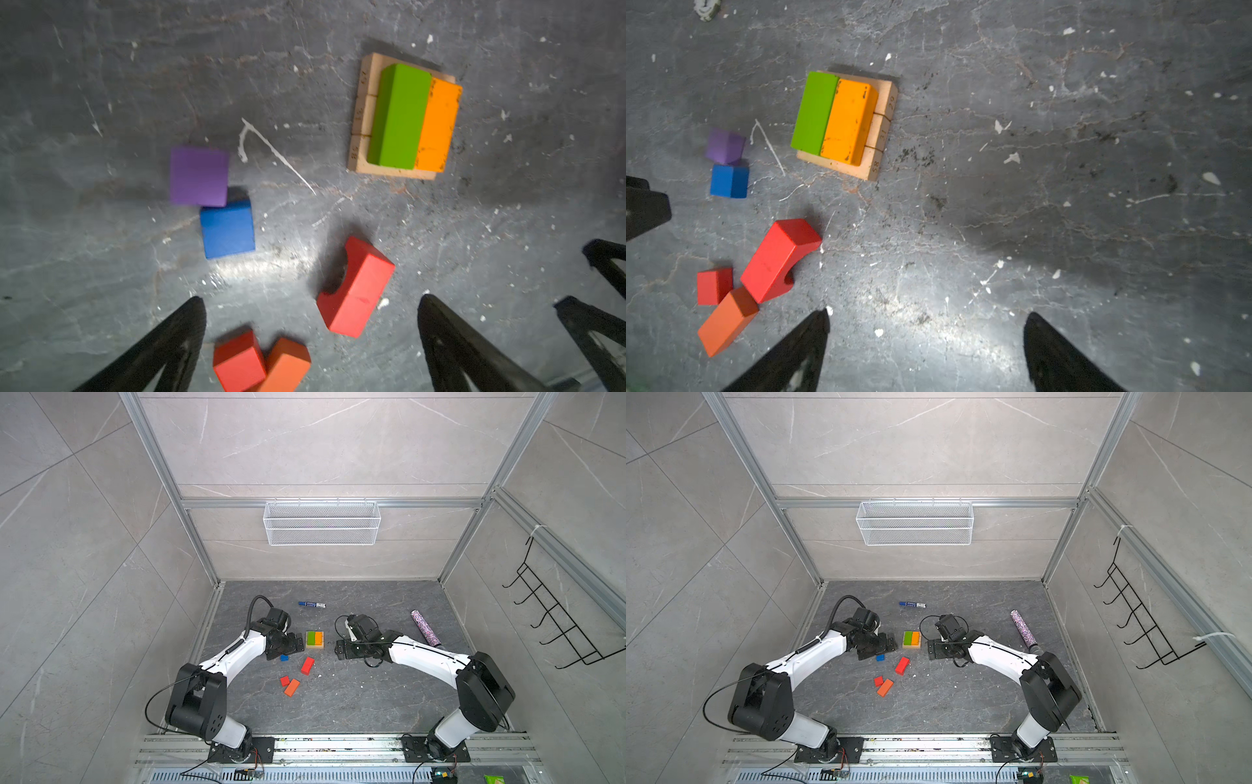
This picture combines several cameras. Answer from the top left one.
1. The red arched block seen at column 355, row 288 — left of the gripper or not? Answer yes or no.
No
2. How far in front of the end effector tip, along its axis, is the red arched block seen at column 355, row 288?
4.9 centimeters
